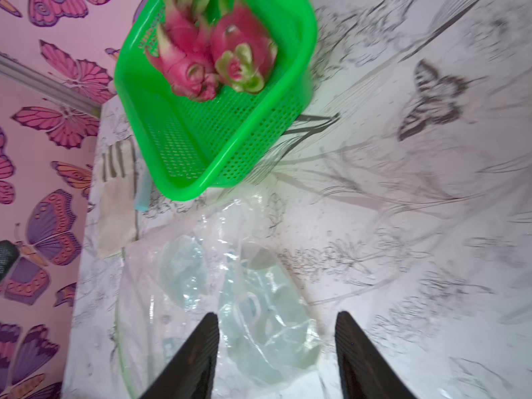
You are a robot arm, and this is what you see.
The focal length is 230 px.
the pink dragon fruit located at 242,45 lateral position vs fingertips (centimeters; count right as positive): -4.4
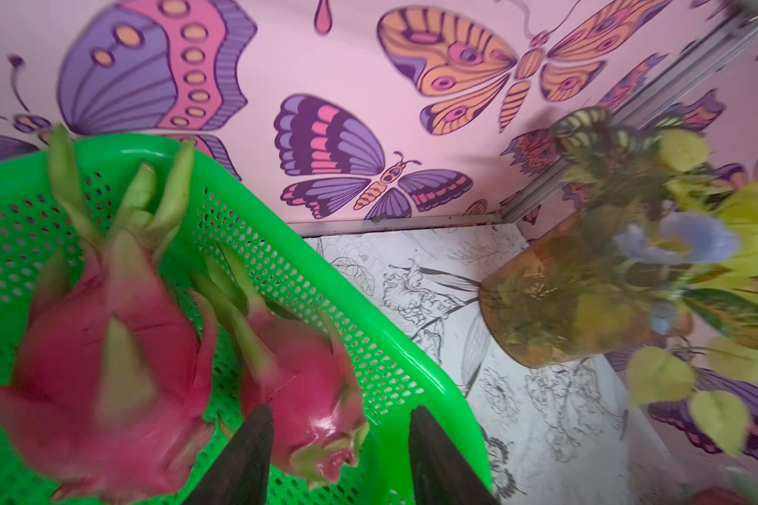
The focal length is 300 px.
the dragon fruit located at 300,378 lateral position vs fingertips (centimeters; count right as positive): -2.8
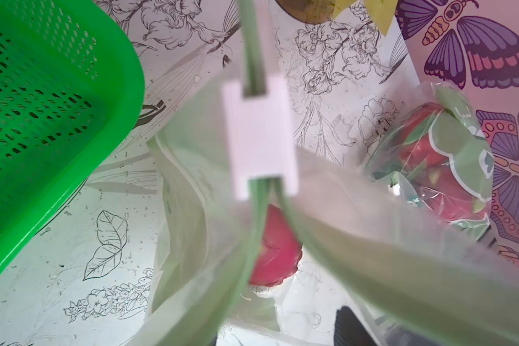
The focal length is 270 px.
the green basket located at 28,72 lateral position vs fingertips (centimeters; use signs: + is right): -24.6
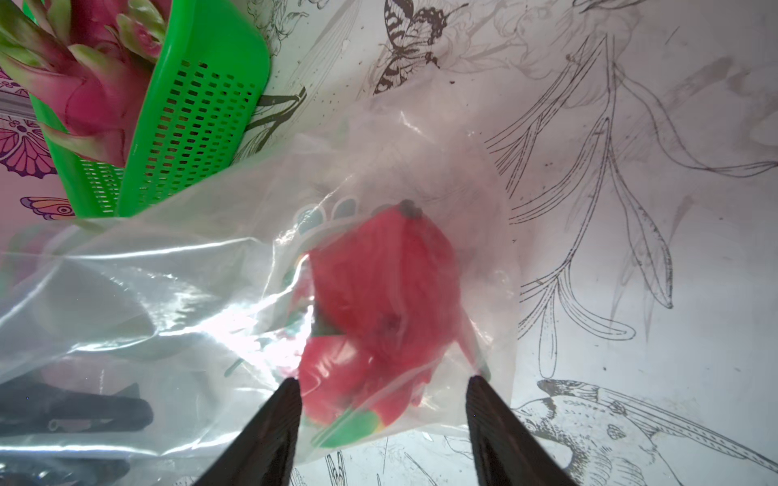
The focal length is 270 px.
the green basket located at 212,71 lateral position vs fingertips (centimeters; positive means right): -13.6
